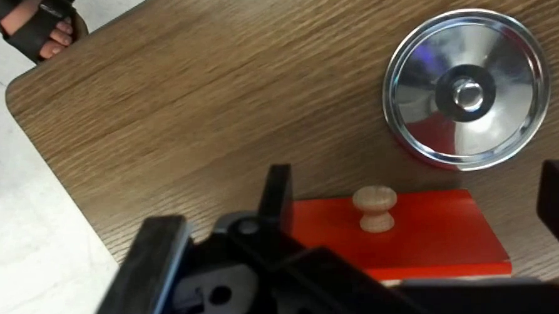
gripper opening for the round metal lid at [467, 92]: 3.5 inches
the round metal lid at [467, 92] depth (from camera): 10.0 inches
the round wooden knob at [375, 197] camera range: 9.7 inches
